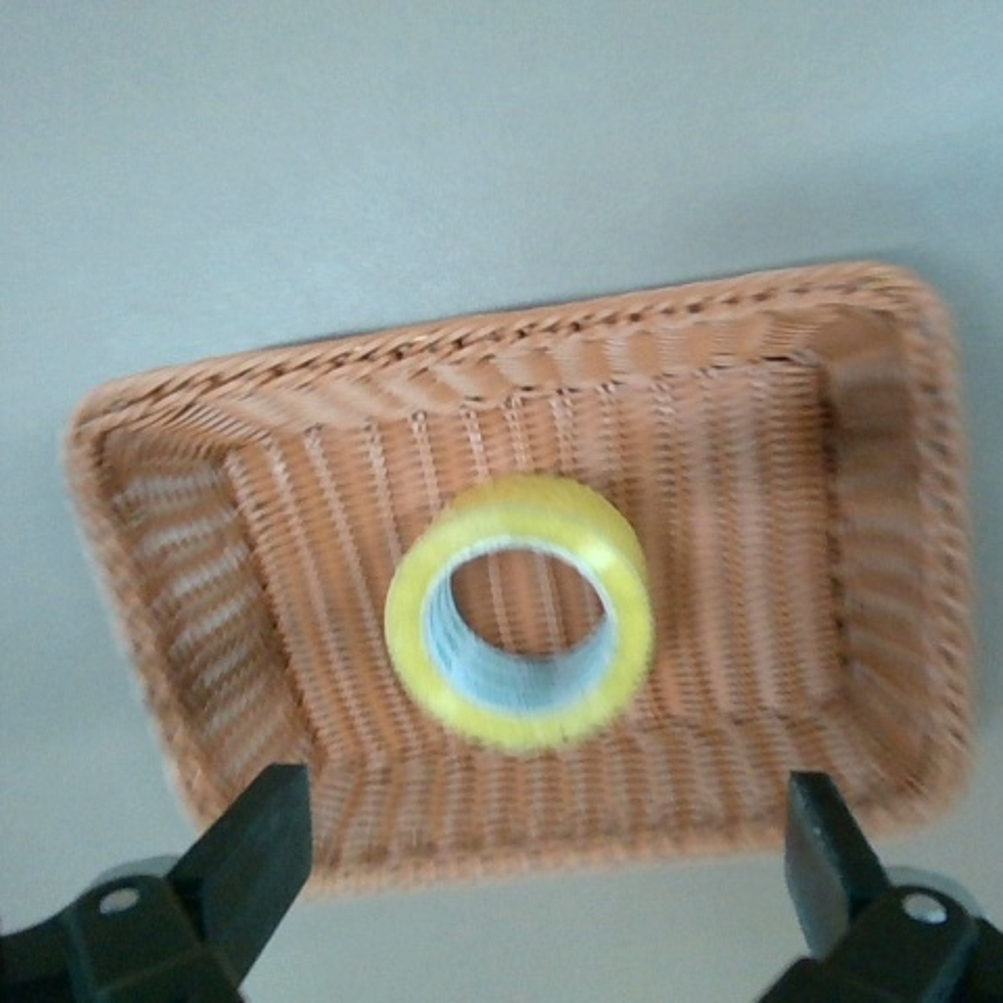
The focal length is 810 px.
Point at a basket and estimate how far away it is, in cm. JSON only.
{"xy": [849, 418], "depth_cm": 34.6}
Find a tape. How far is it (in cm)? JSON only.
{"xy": [523, 611], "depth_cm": 39.0}
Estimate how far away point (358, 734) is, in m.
0.411
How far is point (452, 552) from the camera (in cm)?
33.0
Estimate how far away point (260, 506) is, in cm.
37.8
